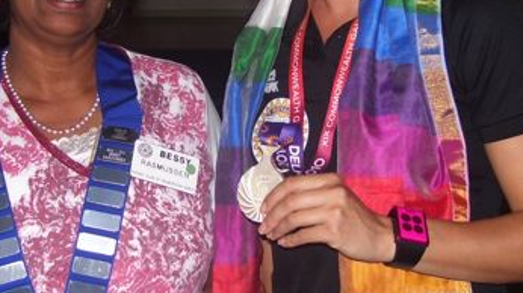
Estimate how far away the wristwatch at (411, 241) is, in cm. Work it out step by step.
Opposite edges: (407, 207), (409, 269)
Actual span ≈ 6.9 cm
Span in the image = √((409 - 407)² + (269 - 207)²) = 62 px
Focal length ≈ 1000 px
Depth = focal length × actual span / span in the image = 1000 × 6.9 / 62 = 111.3 cm
